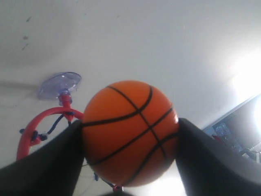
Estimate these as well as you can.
| left-right and up-down from the tool axis to the ball at (129, 131) (centimetres; count right and down as positive) | [-0.2, -2.3] |
| the ball at (129, 131) distance from lens (centimetres) | 8.9 |
